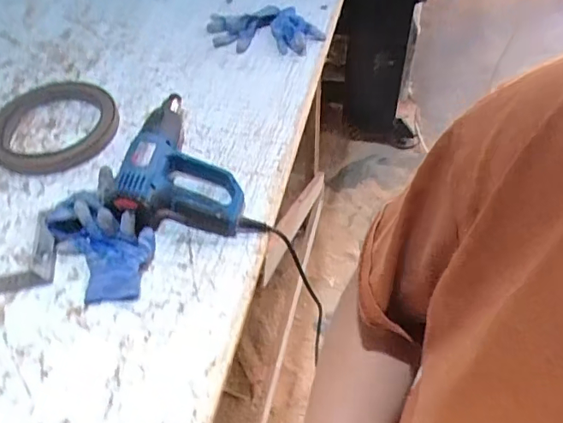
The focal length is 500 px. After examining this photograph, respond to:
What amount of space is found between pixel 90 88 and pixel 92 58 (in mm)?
117

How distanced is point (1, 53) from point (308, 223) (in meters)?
0.792

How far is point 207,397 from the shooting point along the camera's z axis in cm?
58.1

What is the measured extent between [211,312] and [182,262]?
0.089 meters

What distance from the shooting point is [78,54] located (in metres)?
1.008

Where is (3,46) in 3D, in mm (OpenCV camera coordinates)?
(-578, -343, 1053)

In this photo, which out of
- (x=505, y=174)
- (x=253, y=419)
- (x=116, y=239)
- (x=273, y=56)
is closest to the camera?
(x=505, y=174)

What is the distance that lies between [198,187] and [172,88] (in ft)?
0.751

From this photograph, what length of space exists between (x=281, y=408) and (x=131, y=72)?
2.715 feet

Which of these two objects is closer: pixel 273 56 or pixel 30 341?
pixel 30 341

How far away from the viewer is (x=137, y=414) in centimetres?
57.4

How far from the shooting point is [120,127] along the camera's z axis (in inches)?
34.61

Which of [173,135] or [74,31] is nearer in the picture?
[173,135]

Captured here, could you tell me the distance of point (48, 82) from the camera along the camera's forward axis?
95.4cm

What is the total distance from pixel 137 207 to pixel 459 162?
1.650 ft

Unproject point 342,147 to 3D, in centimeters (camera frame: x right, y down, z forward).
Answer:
(17.8, -18.6, 146.1)

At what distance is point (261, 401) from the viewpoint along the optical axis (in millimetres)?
1193

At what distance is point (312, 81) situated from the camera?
86.4cm

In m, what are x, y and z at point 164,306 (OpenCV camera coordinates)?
(-0.153, 0.124, 0.656)

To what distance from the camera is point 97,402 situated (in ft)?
1.915

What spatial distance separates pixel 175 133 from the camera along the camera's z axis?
794 millimetres

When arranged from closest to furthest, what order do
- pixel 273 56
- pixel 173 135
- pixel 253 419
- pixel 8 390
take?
pixel 8 390 → pixel 173 135 → pixel 273 56 → pixel 253 419

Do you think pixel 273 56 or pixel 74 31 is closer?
pixel 273 56
